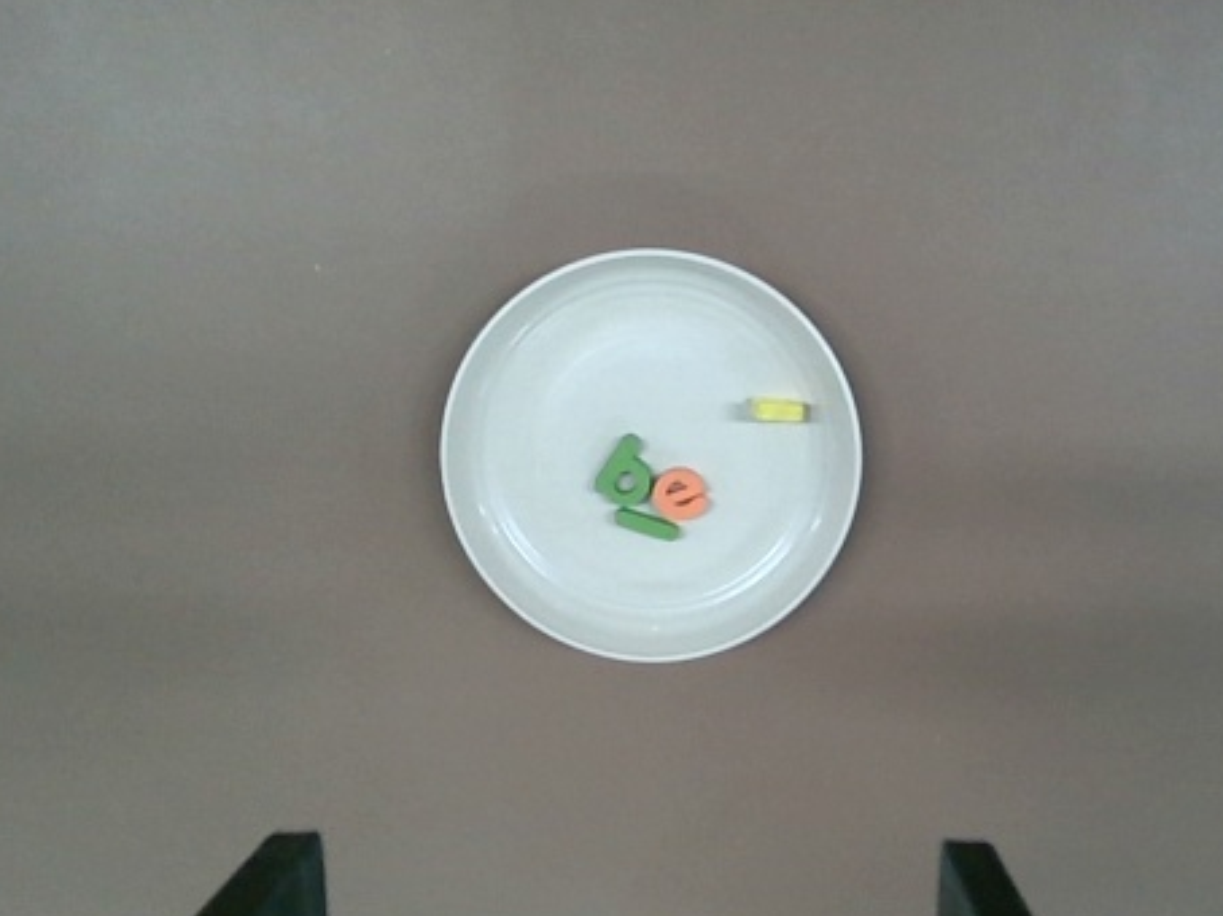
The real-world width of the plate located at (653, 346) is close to 0.197 meters.
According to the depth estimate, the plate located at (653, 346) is 0.496 meters from the camera.
